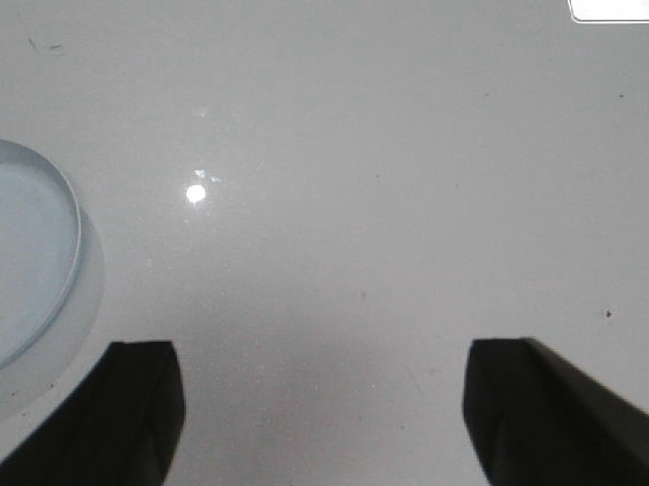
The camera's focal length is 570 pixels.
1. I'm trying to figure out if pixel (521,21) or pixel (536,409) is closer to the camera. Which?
Between pixel (521,21) and pixel (536,409), the one more in the foreground is pixel (536,409).
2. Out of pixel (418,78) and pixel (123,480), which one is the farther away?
Ranking pixel (418,78) and pixel (123,480) by depth, the farther comes out as pixel (418,78).
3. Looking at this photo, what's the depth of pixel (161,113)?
Pixel (161,113) lies at roughly 17.2 inches from the camera.
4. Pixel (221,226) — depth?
Pixel (221,226) sits 15.5 inches from the camera.
